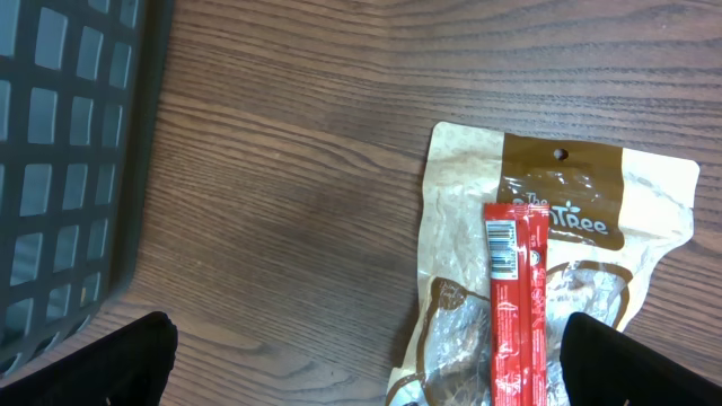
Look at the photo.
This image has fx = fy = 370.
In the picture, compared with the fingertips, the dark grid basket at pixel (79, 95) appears higher.
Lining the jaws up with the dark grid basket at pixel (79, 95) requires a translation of 15 cm left and 4 cm up.
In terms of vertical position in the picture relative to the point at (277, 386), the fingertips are further up.
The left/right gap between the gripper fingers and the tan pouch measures 15 cm right.
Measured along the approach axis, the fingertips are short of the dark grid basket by 13 cm.
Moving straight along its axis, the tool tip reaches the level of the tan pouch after 12 cm.
